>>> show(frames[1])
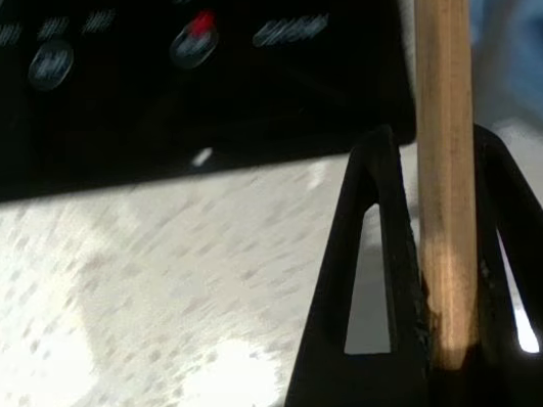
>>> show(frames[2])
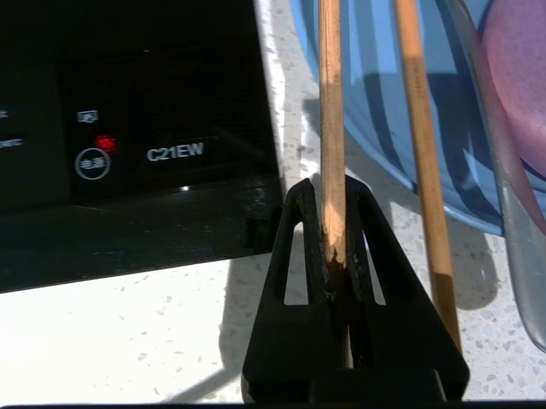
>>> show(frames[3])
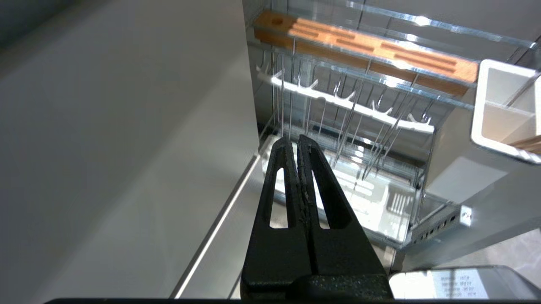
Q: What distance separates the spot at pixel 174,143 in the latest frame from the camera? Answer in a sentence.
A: The range from the camera to the spot at pixel 174,143 in the latest frame is 26.3 cm.
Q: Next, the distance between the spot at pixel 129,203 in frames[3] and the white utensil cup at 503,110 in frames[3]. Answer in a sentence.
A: From the spot at pixel 129,203 in frames[3] to the white utensil cup at 503,110 in frames[3] it is 45.5 cm.
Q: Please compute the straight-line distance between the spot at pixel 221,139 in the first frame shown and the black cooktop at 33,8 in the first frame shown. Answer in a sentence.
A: Taking depth into account, the spot at pixel 221,139 in the first frame shown and the black cooktop at 33,8 in the first frame shown are 8.1 cm apart.
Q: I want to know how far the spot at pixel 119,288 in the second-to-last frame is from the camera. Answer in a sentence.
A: The spot at pixel 119,288 in the second-to-last frame lies at roughly 15.4 cm from the camera.
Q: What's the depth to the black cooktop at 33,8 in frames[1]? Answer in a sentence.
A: The estimated depth of the black cooktop at 33,8 in frames[1] from the camera is 24.2 cm.
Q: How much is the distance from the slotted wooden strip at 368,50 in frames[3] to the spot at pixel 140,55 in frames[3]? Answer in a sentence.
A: The segment joining the slotted wooden strip at 368,50 in frames[3] and the spot at pixel 140,55 in frames[3] has a length of 35.3 cm.
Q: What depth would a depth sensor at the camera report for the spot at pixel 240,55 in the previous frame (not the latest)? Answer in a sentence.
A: Looking through the camera, the spot at pixel 240,55 in the previous frame (not the latest) is about 15.3 cm away.
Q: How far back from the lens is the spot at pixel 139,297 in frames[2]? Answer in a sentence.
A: The spot at pixel 139,297 in frames[2] has a depth from the camera of 15.3 cm.
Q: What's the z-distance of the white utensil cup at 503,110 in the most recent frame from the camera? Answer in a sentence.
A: The white utensil cup at 503,110 in the most recent frame sits 35.1 cm from the camera.
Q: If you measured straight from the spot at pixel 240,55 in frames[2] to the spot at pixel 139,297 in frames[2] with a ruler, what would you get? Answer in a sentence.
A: The distance separating the spot at pixel 240,55 in frames[2] and the spot at pixel 139,297 in frames[2] is roughly 10.8 cm.
